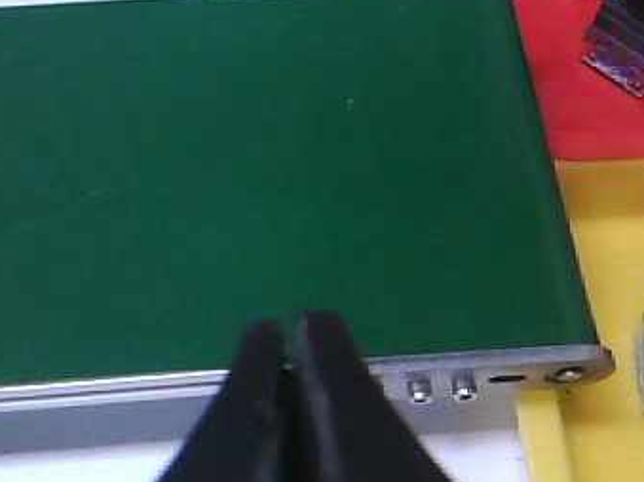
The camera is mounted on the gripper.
Which side of the fingers is the green belt seen at (103,196) on, and how far over? Round it.
Answer: 7 cm left, more or less.
How far is the green belt seen at (103,196) beyond where the jaws currently end, along the gripper axis? Round it.
Answer: Roughly 19 cm.
